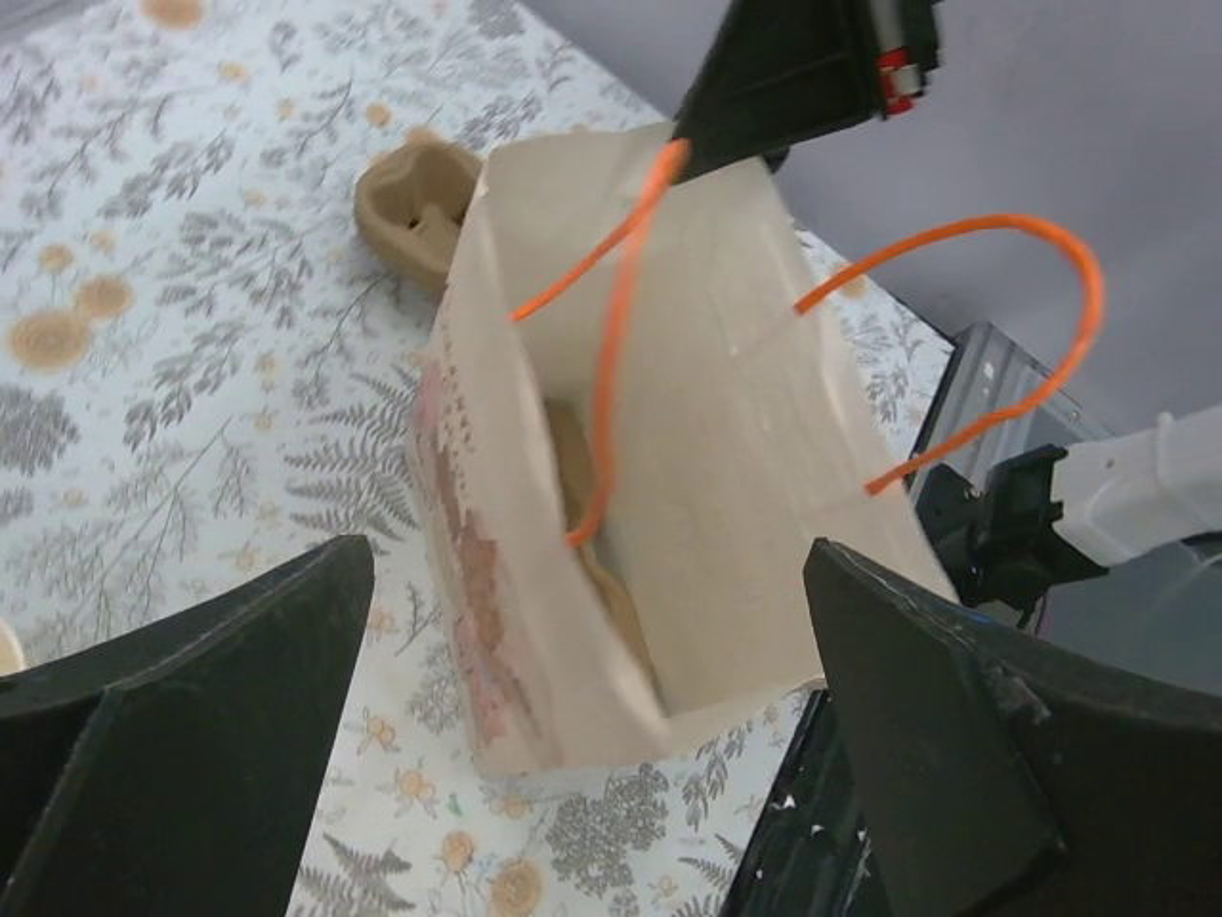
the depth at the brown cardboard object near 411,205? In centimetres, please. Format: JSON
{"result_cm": 51.8}
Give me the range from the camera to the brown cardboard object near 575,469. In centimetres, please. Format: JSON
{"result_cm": 48.0}
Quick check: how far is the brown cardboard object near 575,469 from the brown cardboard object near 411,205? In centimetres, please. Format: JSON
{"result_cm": 21.9}
